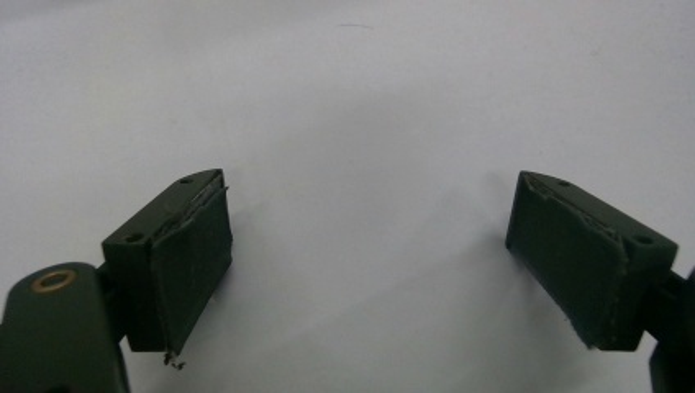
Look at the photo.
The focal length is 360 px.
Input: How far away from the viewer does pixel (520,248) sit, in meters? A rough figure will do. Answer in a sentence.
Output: Pixel (520,248) is at a depth of 0.10m.
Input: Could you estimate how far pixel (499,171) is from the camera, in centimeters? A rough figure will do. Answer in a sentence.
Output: The distance from the camera to pixel (499,171) is 12cm.
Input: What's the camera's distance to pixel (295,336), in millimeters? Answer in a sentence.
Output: The estimated depth of pixel (295,336) from the camera is 93mm.
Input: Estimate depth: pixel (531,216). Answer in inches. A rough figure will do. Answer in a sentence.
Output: From the viewpoint of this photo, pixel (531,216) is 3in away.
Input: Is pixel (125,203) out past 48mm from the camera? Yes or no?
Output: Yes
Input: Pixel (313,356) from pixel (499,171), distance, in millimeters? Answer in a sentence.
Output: The real-world distance between pixel (313,356) and pixel (499,171) is approximately 81mm.
